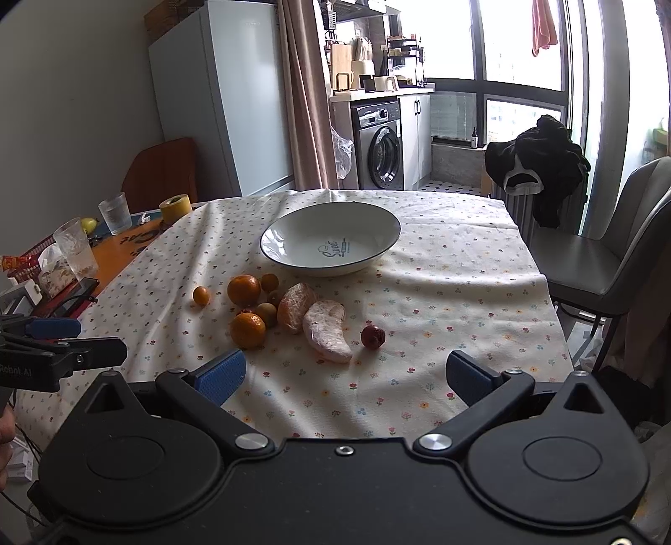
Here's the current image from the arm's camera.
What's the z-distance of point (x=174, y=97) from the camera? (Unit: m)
1.080 m from the camera.

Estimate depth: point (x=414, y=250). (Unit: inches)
It's roughly 18.0 in from the lens.

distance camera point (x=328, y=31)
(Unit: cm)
Point (x=328, y=31) sits about 140.6 cm away.

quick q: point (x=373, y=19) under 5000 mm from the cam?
Yep.

